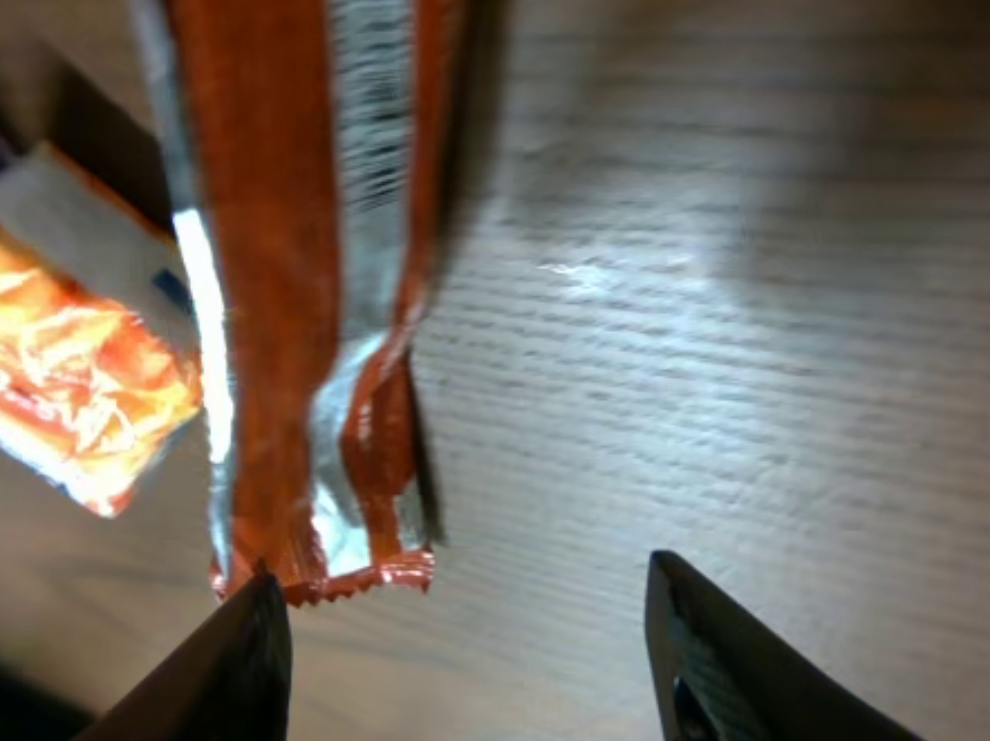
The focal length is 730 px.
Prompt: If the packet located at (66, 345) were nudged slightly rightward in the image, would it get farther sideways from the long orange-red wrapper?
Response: No

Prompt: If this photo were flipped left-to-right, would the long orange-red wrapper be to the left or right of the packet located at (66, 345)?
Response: Left

